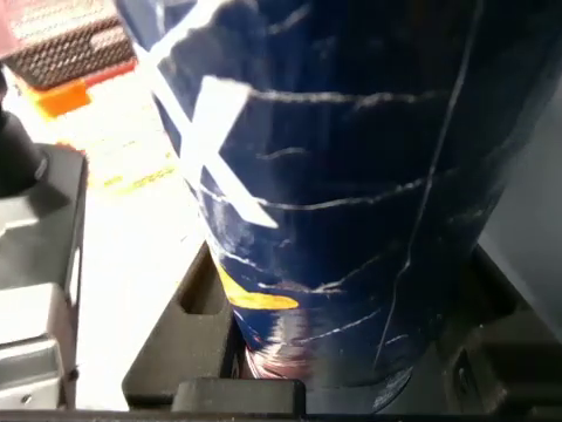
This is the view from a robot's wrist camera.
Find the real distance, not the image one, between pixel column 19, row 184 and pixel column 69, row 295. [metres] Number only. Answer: 0.133
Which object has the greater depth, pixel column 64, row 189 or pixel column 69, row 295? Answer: pixel column 64, row 189
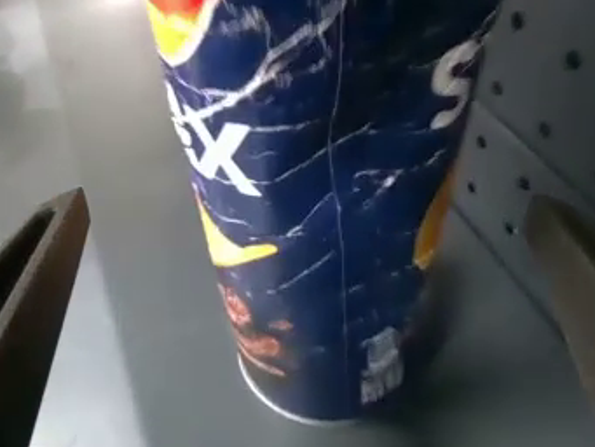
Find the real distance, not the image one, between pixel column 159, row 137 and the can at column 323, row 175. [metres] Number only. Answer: 0.202
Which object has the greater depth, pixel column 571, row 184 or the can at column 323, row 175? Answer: pixel column 571, row 184
